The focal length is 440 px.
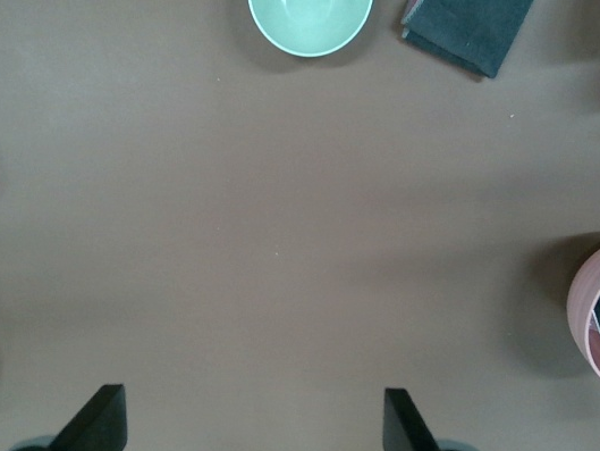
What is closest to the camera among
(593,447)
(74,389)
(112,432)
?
(112,432)

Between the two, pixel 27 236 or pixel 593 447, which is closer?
pixel 27 236

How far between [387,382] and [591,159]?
1.217 feet

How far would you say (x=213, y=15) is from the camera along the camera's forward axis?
0.47m

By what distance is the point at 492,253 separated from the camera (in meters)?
0.55

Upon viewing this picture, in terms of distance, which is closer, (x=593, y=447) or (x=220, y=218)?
(x=220, y=218)

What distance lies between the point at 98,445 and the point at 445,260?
1.599ft

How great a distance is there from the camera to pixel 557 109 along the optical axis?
1.661ft

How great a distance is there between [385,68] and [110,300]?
43.3 centimetres

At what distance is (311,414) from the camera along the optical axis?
598mm

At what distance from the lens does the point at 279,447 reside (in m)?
0.61

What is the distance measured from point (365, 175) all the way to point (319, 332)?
0.687 ft

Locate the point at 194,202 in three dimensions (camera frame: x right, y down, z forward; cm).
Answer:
(-12.6, -2.7, 52.1)

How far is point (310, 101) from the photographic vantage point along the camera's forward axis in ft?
1.63

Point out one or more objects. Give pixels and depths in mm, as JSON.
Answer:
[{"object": "pink pot", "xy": [584, 306], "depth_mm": 481}]

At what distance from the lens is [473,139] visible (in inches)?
20.16

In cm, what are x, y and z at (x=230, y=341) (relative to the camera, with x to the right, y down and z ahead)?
(-9.1, 15.2, 56.8)

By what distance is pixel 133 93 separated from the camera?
0.49 m
